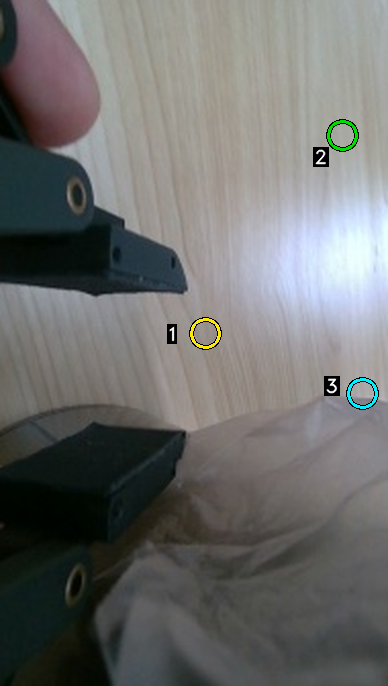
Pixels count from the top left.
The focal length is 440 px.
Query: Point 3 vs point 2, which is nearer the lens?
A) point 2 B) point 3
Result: A)
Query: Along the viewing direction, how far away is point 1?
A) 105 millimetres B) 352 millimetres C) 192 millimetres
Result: C)
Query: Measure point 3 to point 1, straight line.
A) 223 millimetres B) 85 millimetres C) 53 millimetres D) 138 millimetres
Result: D)
